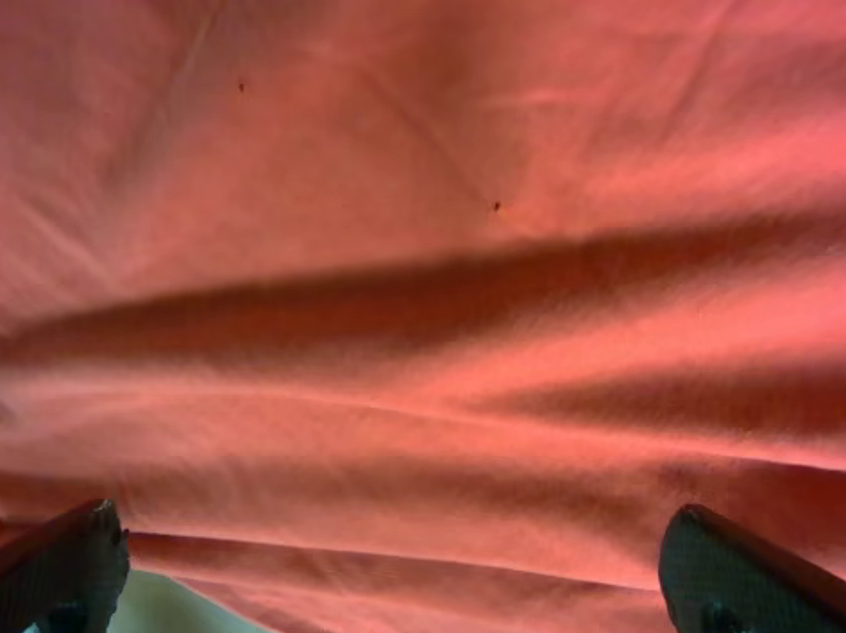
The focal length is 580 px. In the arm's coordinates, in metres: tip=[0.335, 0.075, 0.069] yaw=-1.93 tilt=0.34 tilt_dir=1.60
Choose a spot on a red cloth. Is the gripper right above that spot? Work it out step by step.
Red cloth: at (405, 283)
Spot straight below the gripper: (485, 303)
Offset right in the image ≈ -0.022 m
Offset up in the image ≈ 0.002 m
Image right, in the arm's axes = (cos(yaw), sin(yaw)) = (cos(-1.93), sin(-1.93)) = (-0.352, -0.936)
Image up, in the arm's axes = (-sin(yaw), cos(yaw)) = (0.936, -0.352)
Move = offset right × image right + offset up × image up = -0.022 × (-0.352, -0.936) + 0.002 × (0.936, -0.352) = (0.010, 0.020) m
Target = tip + move = (0.335, 0.075) + (0.010, 0.020) = (0.345, 0.095) m
Distance to move = √(0.010² + 0.020²) = 0.022 m
Lined up (within 0.02 m)? 0.022 ≥ 0.02, so no
